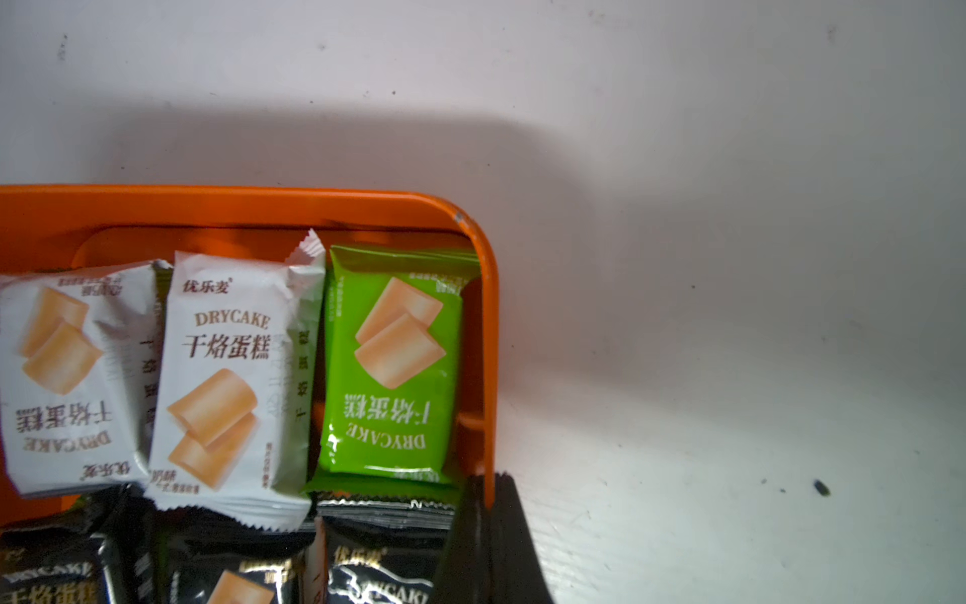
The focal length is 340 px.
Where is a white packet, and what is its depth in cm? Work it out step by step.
Location: (229, 451)
Edges: (162, 371), (312, 381)
Apparent size = sqrt((312 - 162)^2 + (381 - 371)^2) = 150 px
Real size ≈ 4.2 cm
Distance = focal length * real size / apparent size = 340 * 4.2 / 150 = 9.5 cm
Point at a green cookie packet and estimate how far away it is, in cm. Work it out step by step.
Location: (394, 305)
Edges: (326, 356), (458, 367)
Apparent size = sqrt((458 - 326)^2 + (367 - 356)^2) = 132 px
Real size ≈ 3.9 cm
Distance = focal length * real size / apparent size = 340 * 3.9 / 132 = 10.0 cm
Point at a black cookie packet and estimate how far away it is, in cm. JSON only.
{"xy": [380, 560], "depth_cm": 9.8}
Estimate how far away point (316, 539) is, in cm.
10.2
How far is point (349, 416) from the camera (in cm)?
9.6
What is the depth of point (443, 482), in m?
0.097
